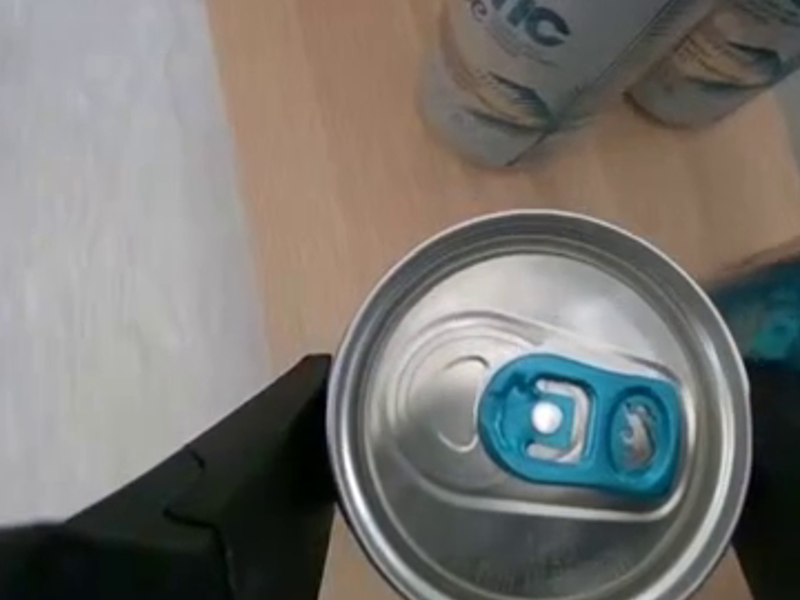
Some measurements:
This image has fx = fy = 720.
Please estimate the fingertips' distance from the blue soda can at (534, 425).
Approximately 2.3 cm.
